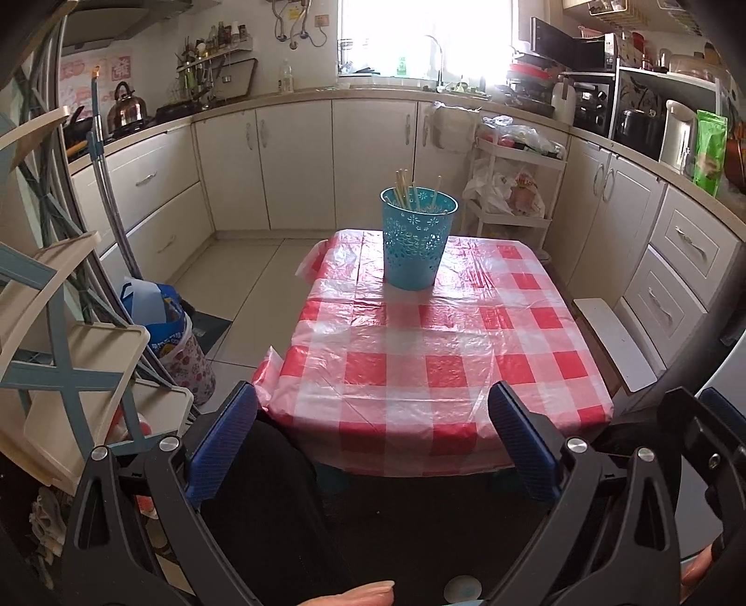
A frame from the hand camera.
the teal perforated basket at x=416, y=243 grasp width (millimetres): 114
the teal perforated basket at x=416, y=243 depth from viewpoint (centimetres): 48
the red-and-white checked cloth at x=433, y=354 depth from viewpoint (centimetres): 43
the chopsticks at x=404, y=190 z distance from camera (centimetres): 51
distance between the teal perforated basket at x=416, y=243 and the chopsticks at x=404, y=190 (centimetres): 11
